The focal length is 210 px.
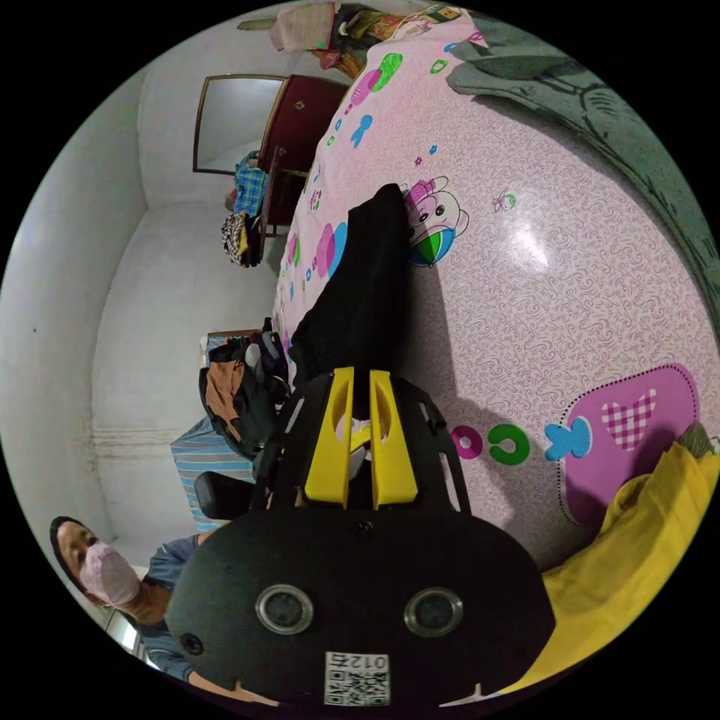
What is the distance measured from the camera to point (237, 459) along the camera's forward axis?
1607 mm

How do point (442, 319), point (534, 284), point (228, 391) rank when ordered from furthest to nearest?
point (228, 391) → point (442, 319) → point (534, 284)

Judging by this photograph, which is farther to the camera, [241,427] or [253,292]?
[253,292]

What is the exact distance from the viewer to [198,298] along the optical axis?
7.848ft

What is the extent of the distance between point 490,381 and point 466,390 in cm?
3.1

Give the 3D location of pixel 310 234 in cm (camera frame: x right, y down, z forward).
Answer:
(-16.8, -46.2, 64.0)

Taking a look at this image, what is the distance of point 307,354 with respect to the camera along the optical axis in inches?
20.95

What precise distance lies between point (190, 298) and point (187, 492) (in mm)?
2479

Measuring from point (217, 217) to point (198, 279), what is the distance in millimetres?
1345

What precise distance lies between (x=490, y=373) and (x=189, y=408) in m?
3.038

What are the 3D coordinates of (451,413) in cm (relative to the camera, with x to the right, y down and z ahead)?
(11.1, 5.5, 23.3)

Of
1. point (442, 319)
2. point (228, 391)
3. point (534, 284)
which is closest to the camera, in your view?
point (534, 284)

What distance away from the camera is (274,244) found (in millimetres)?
2946

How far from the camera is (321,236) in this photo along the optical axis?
549 millimetres

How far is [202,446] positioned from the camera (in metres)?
1.524

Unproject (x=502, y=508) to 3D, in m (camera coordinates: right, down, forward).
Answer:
(0.158, 0.154, 0.169)

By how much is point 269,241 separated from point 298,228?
2.765m

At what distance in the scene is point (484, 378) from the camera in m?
0.192

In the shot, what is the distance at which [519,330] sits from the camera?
15.5 cm

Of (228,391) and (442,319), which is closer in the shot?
(442,319)

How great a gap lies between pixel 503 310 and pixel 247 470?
6.746ft

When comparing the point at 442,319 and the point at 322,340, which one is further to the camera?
the point at 322,340

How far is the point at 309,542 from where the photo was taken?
0.042 metres
